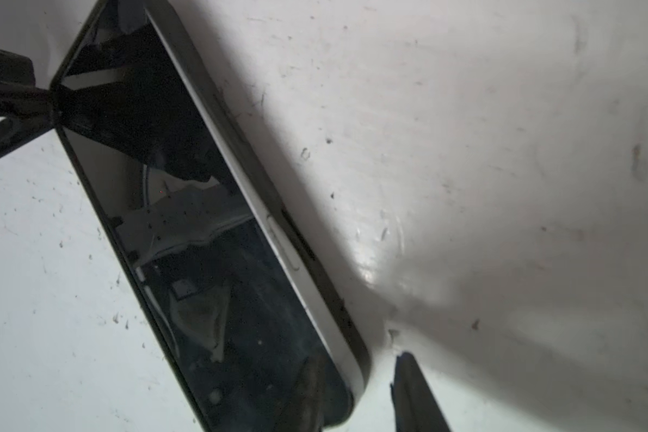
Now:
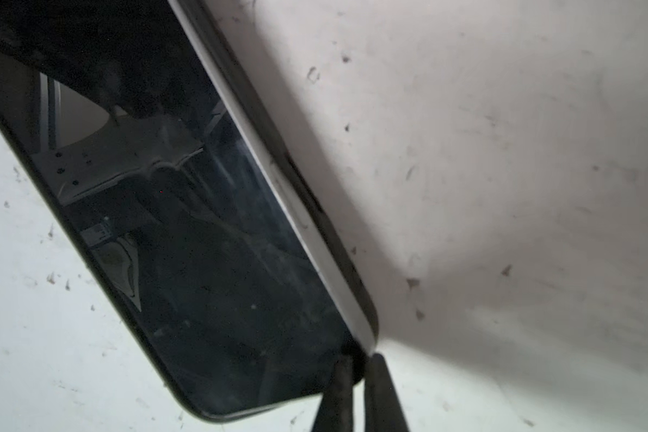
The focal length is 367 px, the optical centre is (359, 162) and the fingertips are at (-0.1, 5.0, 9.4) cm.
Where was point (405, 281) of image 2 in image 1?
[387, 330]
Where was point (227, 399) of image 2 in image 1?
out of view
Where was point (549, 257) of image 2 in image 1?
[512, 311]
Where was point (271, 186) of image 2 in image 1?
[266, 234]
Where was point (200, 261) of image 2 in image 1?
[219, 302]
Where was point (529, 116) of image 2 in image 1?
[478, 184]
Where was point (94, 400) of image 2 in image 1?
[140, 431]
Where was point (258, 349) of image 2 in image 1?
[266, 383]
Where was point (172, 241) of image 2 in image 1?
[202, 288]
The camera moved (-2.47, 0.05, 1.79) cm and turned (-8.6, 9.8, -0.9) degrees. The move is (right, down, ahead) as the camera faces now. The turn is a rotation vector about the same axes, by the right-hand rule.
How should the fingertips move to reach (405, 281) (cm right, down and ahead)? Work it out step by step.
Match in image 1: (387, 330)
Lens distortion: small
With the camera's turn undone = (387, 330) rotated by (8.6, -9.8, 0.9) degrees = (322, 267)
Disparity in x = 322 − 405 = -83 px
Pixels from centre = 322 − 359 = -37 px
Depth = (focal length × move right − pixels from centre × move ahead) / disparity = (367 × (-2.47) − (-37) × 1.79) / (-83) = (-906.49 − (-66.23)) / (-83) = -840.26 / (-83) = 10.1 cm
Right of the camera ≈ 1.3 cm
Down from the camera ≈ 3.1 cm
Offset = (right, down, depth) − fingertips = (1.3, 3.1, 10.1) − (-0.1, 5.0, 9.4) = (1.4, -1.9, 0.7) cm
Would the fingertips close on that exact spot? maybe
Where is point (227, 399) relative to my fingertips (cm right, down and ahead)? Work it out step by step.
Match in image 1: out of view, so can't triangulate
Depth by eye ≈ 11.5 cm
Right of the camera ≈ -4.1 cm
Down from the camera ≈ 7.0 cm
Offset = (right, down, depth) − fingertips = (-4.1, 7.0, 11.5) − (-0.1, 5.0, 9.4) = (-4.0, 2.0, 2.1) cm
Would the fingertips close on that exact spot? no
